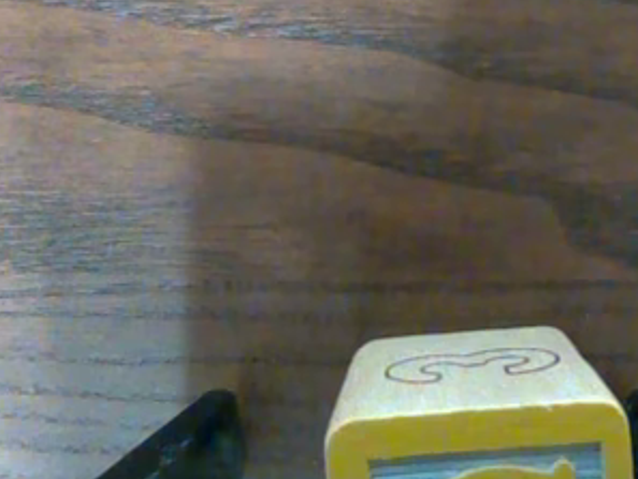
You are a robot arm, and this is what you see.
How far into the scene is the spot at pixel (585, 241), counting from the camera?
9.2 centimetres
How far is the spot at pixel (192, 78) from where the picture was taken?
9.8 centimetres
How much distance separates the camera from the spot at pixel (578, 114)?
9.0 centimetres
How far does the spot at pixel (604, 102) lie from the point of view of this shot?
9.0 centimetres
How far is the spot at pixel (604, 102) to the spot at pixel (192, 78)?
5.7 centimetres
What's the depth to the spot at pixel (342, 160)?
9.6 centimetres
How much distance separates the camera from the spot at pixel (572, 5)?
8.9 centimetres
